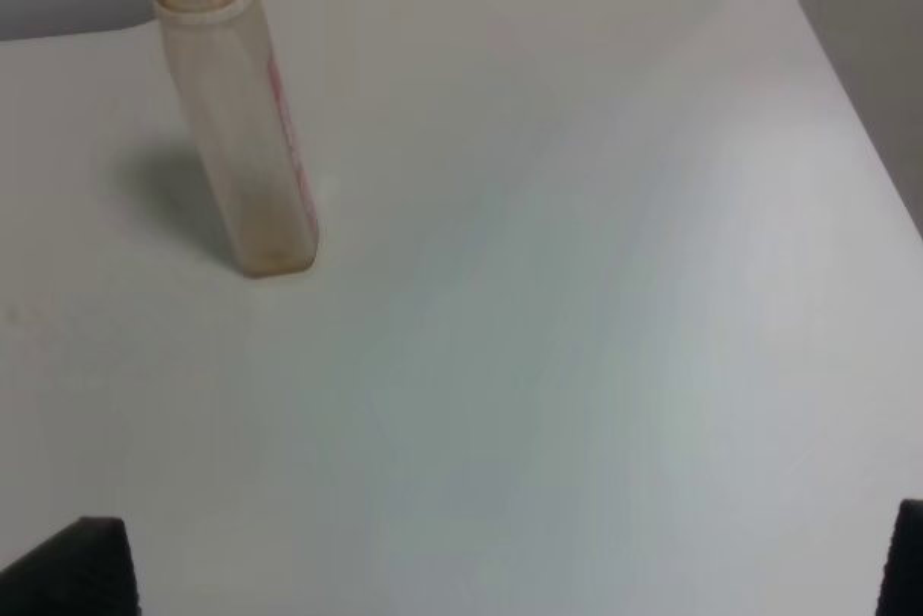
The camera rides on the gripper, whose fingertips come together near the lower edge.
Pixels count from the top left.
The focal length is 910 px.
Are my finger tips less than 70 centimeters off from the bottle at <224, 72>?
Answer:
yes
